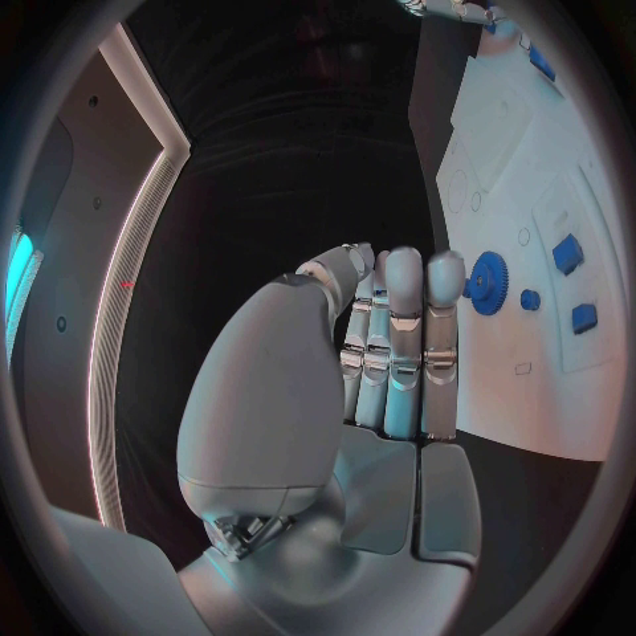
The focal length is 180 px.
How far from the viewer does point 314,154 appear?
77.9 cm

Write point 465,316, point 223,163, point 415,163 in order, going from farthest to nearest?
point 223,163 → point 415,163 → point 465,316

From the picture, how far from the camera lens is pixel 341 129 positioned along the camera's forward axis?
2.568 ft

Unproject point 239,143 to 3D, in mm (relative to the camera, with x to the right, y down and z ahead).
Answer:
(-562, -966, 945)

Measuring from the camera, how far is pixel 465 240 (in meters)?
0.205

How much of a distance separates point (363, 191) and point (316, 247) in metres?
0.295

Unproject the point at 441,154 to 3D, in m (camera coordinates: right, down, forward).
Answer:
(0.239, -0.260, 0.250)

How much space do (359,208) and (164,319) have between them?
111.2 centimetres

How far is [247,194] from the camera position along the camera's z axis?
0.819 meters

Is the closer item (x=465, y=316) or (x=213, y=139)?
(x=465, y=316)

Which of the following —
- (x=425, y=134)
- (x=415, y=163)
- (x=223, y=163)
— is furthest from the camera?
(x=223, y=163)

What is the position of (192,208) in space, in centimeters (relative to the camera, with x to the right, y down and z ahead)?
(-83.0, -57.2, 91.4)

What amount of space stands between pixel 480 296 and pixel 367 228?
56.8 cm

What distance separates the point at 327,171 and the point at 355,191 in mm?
170

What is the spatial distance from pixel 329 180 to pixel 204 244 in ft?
2.272

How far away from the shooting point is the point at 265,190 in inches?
31.31

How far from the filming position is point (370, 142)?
0.732 m

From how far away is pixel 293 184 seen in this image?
0.765 meters

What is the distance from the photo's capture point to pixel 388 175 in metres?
0.682

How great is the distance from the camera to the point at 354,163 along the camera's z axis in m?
0.724

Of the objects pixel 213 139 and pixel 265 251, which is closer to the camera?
pixel 265 251

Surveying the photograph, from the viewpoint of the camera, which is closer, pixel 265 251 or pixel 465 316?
pixel 465 316

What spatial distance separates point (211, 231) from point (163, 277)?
0.425m
